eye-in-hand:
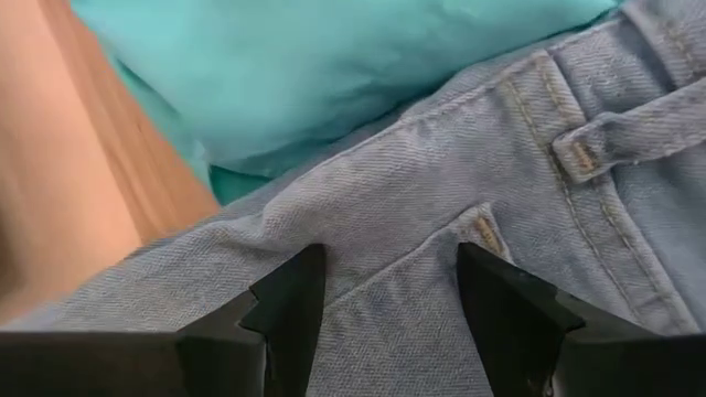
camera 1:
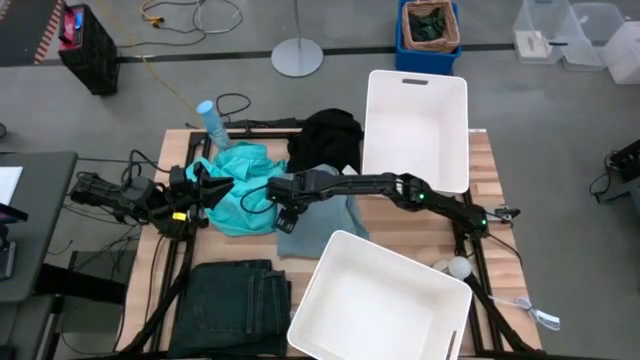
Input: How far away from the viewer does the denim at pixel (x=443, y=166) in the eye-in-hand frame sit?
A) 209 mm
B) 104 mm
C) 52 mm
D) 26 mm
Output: B
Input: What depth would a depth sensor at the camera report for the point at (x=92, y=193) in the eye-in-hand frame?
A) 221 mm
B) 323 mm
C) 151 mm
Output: C
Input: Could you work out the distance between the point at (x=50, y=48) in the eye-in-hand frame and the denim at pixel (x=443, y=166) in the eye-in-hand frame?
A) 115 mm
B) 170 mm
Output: B
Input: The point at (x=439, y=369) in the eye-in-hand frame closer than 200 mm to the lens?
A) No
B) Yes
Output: B
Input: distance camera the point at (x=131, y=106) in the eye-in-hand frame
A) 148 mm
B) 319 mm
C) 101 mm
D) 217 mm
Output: A
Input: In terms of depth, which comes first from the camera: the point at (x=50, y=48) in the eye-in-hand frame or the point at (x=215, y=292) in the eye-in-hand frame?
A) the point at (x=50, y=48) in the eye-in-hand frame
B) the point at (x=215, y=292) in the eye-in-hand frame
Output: B
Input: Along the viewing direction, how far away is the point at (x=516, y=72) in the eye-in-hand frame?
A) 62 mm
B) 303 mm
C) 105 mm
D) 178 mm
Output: C
